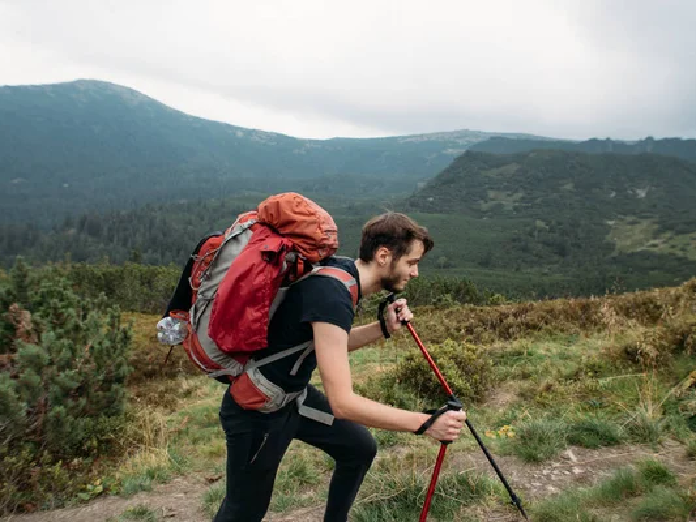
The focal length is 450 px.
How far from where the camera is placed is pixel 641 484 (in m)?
3.00

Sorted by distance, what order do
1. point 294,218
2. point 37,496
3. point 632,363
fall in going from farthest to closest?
1. point 632,363
2. point 37,496
3. point 294,218

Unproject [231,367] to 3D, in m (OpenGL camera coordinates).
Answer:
(-0.59, -0.54, -2.34)

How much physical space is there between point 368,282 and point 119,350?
576 cm

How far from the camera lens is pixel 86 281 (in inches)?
1574

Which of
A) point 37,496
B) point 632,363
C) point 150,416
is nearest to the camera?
point 37,496

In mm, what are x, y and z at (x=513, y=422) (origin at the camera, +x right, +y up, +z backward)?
(1740, -1694, -4722)

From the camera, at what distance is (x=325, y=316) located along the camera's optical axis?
2.04 metres

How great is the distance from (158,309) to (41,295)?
1454 inches

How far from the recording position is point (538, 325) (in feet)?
29.5

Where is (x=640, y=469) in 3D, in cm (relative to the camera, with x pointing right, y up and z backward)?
(207, -148, -316)

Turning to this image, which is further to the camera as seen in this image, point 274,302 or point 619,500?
point 619,500

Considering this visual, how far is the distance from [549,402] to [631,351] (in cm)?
152

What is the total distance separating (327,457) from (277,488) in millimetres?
683

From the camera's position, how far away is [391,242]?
234cm

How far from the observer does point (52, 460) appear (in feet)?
16.6

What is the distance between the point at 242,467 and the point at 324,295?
1085 mm

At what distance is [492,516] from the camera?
3.07m

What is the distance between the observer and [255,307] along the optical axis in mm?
2085

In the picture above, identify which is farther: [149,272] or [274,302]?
[149,272]

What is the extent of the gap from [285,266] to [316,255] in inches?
6.5

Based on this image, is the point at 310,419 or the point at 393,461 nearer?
the point at 310,419

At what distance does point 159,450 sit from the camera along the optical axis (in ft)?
17.1
